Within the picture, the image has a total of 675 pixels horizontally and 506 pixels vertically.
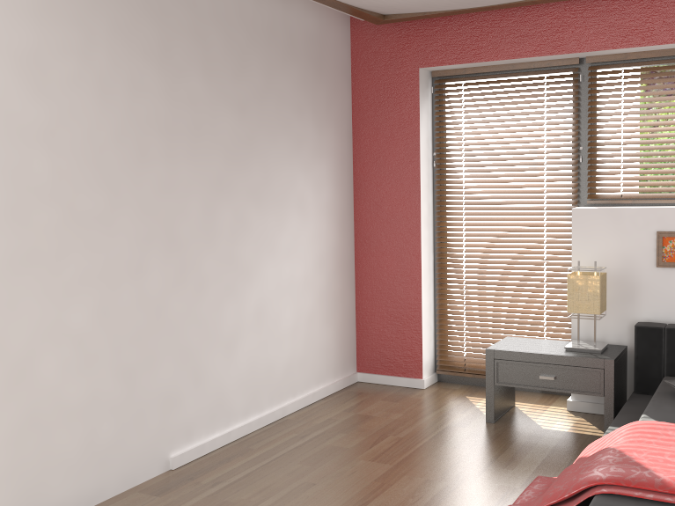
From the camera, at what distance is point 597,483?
2.62 meters

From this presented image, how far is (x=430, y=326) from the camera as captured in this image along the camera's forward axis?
208 inches

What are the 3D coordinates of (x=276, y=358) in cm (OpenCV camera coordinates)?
(-35, 62, 457)

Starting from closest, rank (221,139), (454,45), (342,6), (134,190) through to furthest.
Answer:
1. (134,190)
2. (221,139)
3. (342,6)
4. (454,45)

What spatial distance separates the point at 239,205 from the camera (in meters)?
4.22

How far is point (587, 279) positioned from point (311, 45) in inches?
85.3

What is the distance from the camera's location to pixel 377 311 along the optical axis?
5310 millimetres

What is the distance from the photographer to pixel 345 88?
5.20 m

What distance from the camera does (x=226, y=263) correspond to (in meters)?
4.13

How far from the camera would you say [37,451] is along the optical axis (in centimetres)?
312

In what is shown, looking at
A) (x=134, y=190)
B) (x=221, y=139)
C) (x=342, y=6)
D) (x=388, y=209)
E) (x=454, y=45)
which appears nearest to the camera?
(x=134, y=190)

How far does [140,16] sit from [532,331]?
3.05 metres

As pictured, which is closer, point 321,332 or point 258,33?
point 258,33

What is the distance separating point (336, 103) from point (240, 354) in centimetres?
182

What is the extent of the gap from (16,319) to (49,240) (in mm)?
336

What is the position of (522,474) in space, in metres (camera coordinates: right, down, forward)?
(0.86, 1.03, 3.60)

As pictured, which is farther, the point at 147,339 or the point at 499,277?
the point at 499,277

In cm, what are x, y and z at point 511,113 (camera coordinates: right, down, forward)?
(111, -88, 492)

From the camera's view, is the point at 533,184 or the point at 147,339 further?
the point at 533,184

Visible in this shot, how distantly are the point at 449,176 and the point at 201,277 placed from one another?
6.46 feet

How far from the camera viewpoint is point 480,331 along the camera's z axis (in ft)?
16.8

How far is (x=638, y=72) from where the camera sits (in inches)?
180

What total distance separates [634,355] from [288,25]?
2.76 meters
